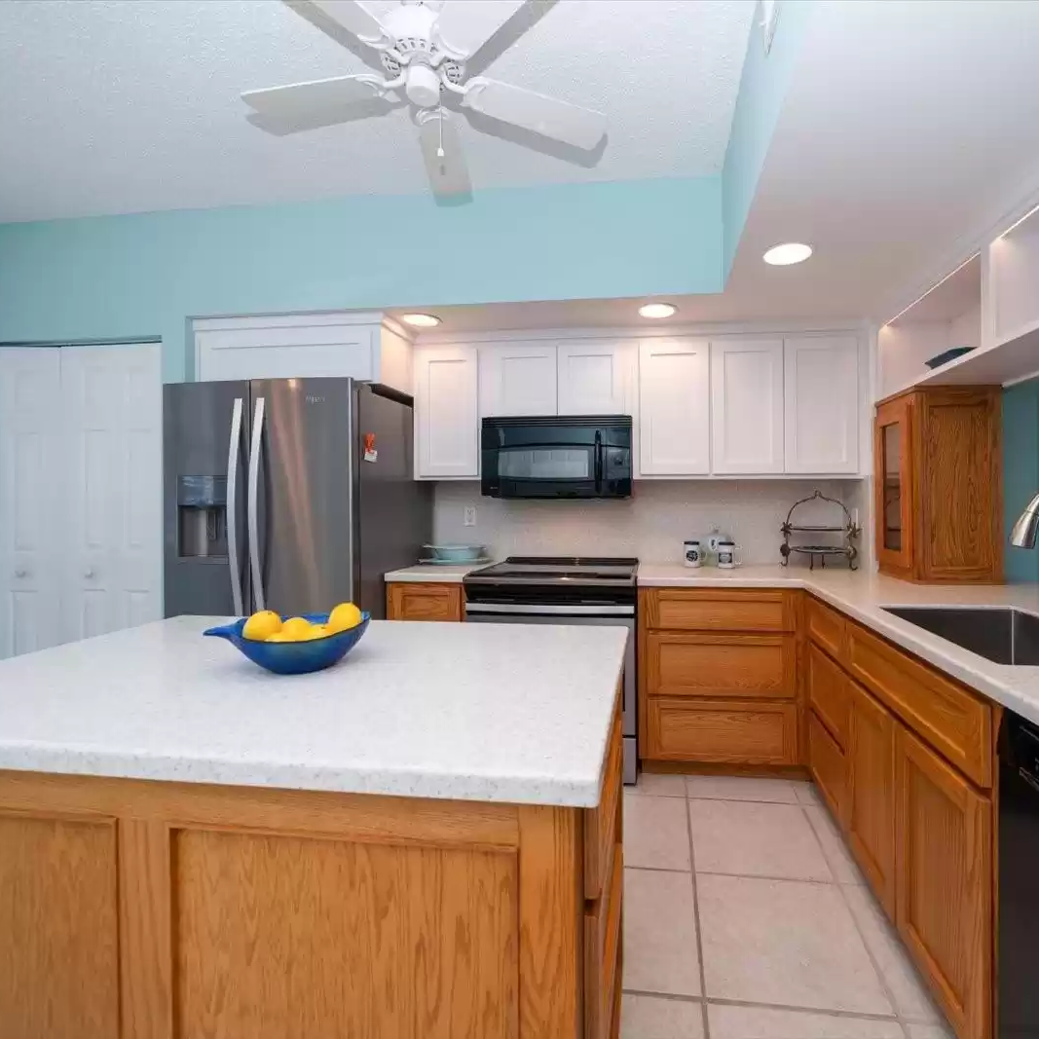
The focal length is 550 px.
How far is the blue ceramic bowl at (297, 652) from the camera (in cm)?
106.3
